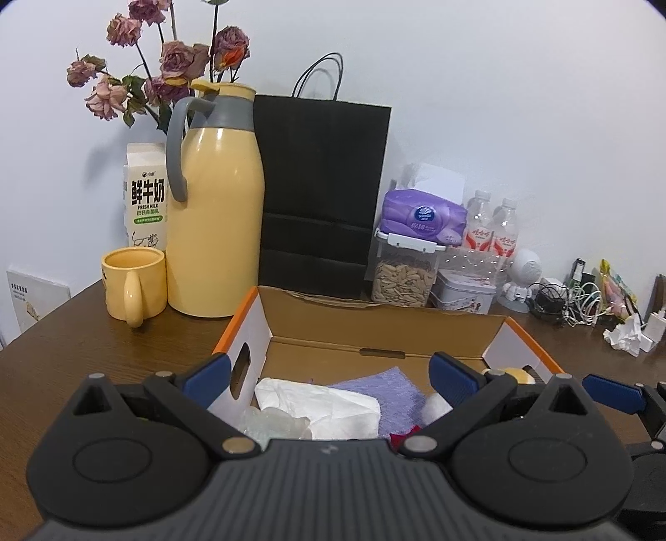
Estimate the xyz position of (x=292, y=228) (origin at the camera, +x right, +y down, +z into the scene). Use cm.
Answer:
(-6.4, -8.3, 50.9)

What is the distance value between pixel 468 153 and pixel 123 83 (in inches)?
25.78

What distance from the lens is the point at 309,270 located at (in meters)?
0.527

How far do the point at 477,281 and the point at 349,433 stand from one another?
0.408 m

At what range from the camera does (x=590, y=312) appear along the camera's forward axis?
1.842ft

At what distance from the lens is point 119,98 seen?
1.105 feet

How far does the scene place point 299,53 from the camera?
1.625 feet

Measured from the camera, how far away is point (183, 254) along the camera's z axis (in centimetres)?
37.1

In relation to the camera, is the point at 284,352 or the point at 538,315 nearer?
the point at 284,352

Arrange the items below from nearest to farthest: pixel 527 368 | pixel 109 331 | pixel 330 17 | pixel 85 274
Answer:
pixel 527 368
pixel 109 331
pixel 330 17
pixel 85 274

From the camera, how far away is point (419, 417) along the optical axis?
0.272 m

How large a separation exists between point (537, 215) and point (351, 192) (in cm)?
45.6

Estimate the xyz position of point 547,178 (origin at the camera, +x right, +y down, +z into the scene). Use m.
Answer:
(0.498, -0.229, 0.560)

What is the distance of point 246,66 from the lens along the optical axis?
50.5 centimetres

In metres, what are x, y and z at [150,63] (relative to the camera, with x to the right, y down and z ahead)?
(-0.409, -0.486, 0.488)

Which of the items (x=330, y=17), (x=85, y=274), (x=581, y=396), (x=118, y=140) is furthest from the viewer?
(x=85, y=274)

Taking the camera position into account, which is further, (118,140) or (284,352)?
(118,140)

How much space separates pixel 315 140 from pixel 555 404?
18.87 inches

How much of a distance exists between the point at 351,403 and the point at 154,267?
29.5 centimetres

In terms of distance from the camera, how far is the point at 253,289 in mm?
337

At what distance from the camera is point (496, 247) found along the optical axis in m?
0.569

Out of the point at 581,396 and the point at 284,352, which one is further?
the point at 284,352

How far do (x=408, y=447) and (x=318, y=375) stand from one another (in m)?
0.281
